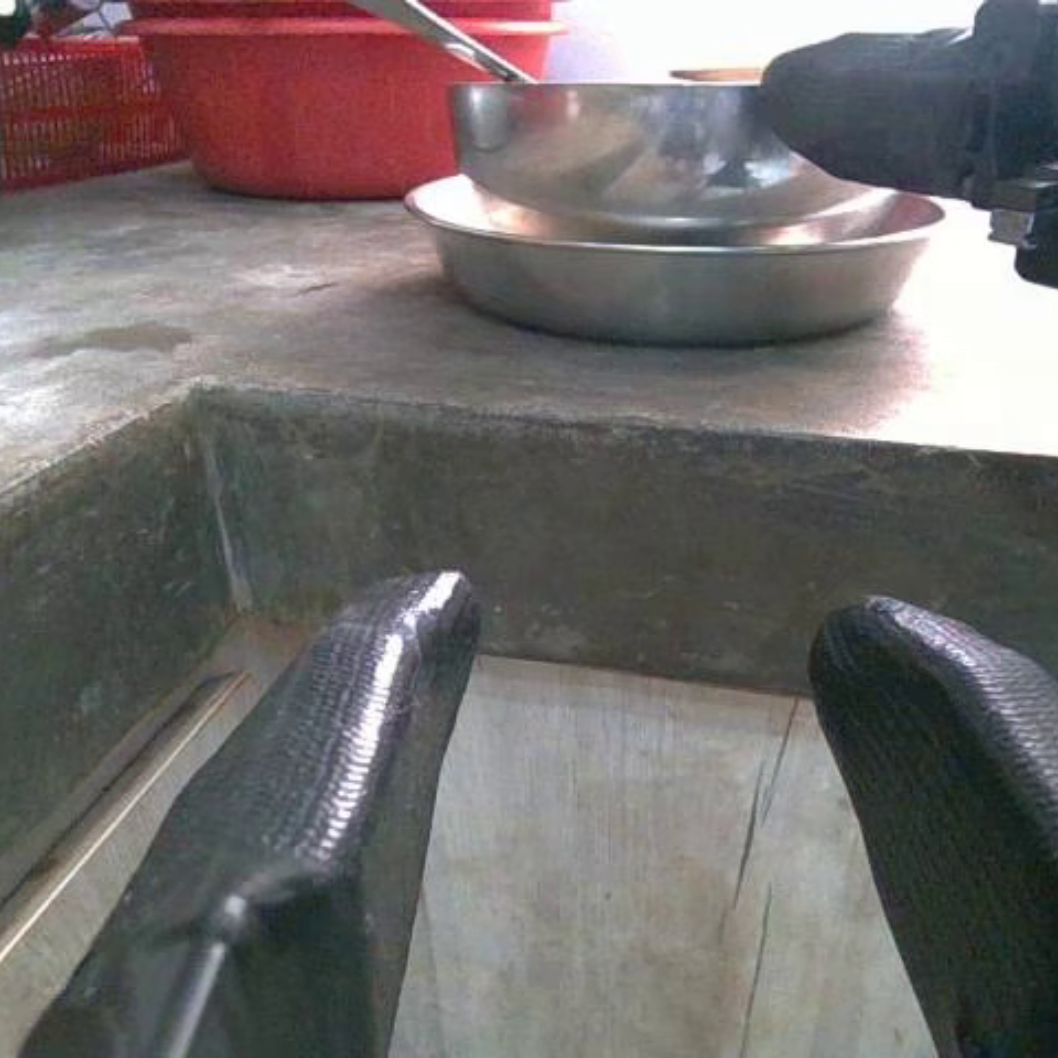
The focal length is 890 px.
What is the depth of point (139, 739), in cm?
22.6
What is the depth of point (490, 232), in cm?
25.5
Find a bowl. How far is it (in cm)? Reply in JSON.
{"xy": [657, 155], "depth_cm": 23.5}
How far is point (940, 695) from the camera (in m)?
0.076
